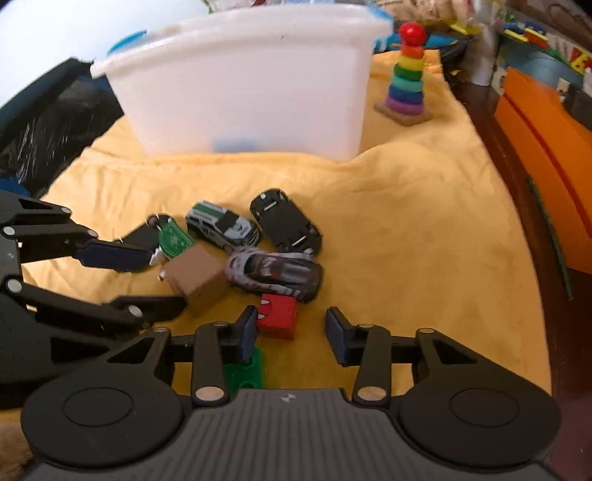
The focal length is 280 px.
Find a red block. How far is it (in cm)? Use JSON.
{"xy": [277, 316], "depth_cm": 14.7}
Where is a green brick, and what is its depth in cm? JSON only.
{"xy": [245, 372], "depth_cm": 12.3}
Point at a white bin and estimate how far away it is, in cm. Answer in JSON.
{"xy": [240, 91], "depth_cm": 19.5}
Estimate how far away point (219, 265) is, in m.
0.165
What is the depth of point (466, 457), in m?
0.033
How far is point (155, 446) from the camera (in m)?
0.037
